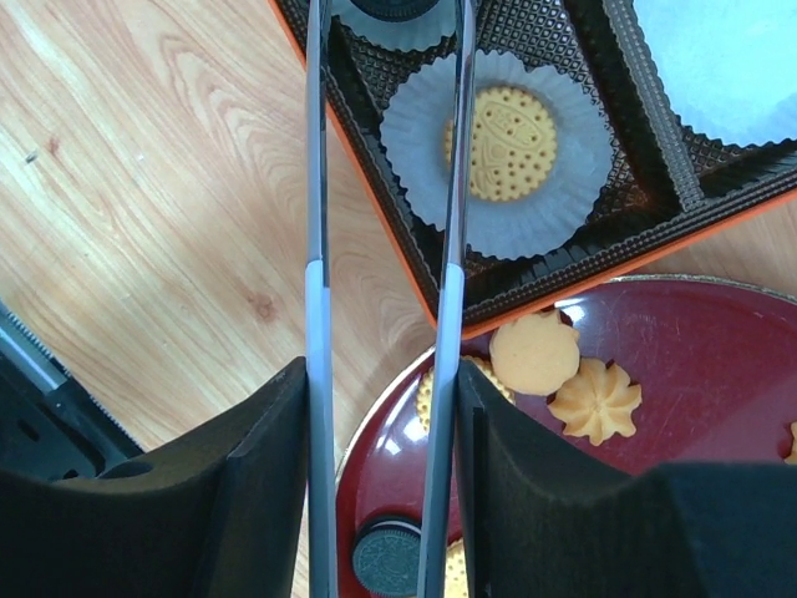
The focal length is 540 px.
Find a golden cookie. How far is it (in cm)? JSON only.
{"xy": [514, 133], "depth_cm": 22.4}
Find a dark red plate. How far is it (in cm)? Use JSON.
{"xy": [739, 358], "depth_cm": 24.8}
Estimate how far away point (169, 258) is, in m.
0.272
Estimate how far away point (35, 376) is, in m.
0.298
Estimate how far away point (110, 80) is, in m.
0.252
